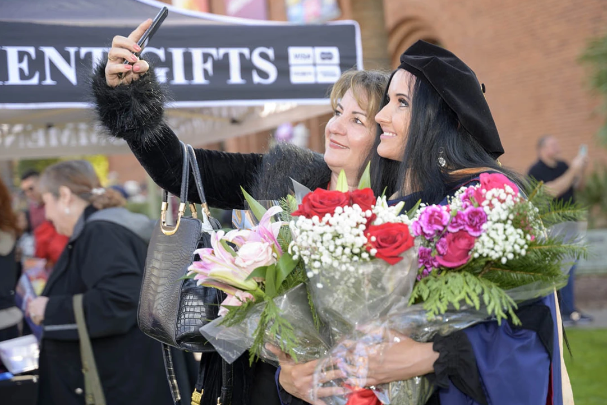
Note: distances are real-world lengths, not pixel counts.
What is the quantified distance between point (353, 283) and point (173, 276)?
925 mm

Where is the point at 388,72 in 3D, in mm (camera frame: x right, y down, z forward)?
(386, -593, 3217)

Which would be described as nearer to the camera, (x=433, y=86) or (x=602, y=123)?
(x=433, y=86)

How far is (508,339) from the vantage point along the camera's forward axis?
78.1 inches

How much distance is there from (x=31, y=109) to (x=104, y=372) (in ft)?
6.26

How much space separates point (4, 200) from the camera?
493cm

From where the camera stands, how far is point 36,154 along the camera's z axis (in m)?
5.56

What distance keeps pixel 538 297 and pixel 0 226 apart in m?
3.89

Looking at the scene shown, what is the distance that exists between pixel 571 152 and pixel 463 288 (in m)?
10.4

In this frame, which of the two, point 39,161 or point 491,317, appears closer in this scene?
point 491,317

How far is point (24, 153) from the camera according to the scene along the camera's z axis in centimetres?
550

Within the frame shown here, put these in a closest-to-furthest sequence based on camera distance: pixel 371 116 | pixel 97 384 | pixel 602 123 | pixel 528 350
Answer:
pixel 528 350 < pixel 371 116 < pixel 97 384 < pixel 602 123

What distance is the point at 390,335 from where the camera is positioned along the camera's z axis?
200cm

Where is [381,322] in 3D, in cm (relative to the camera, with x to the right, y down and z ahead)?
(22, 34, 198)

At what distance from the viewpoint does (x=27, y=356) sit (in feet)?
13.4

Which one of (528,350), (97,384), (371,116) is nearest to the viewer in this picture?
(528,350)

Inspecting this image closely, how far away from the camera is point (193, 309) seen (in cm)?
256

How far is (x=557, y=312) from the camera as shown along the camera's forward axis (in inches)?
86.4

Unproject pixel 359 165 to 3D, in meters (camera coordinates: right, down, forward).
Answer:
(0.23, -0.15, 2.89)

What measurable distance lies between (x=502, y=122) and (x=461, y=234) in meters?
11.4

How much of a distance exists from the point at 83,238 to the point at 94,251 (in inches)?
4.5

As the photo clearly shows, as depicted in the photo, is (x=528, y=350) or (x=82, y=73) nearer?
(x=528, y=350)

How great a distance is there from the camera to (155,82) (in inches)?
110
